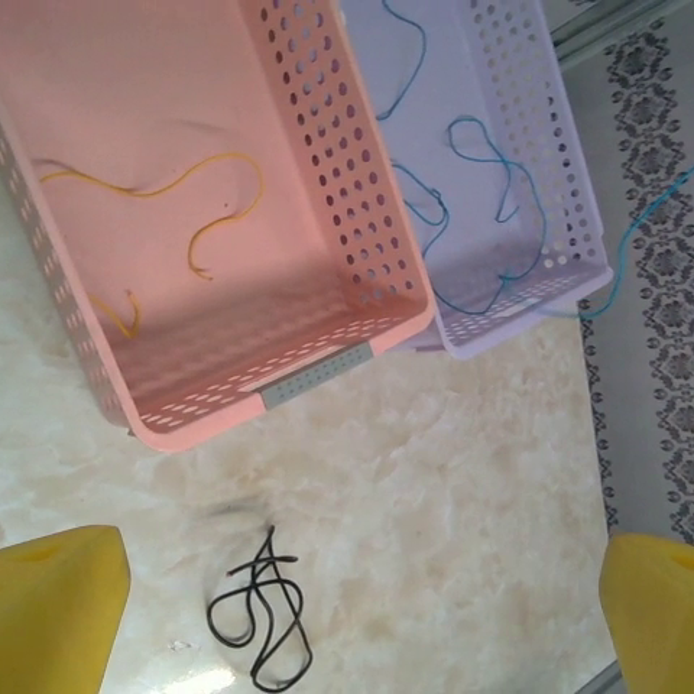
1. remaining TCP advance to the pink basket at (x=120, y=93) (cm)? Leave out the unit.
30.7
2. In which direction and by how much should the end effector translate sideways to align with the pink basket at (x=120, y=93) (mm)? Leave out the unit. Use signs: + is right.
-149
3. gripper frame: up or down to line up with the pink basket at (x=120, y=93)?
up
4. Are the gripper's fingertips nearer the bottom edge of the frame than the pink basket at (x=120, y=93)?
yes
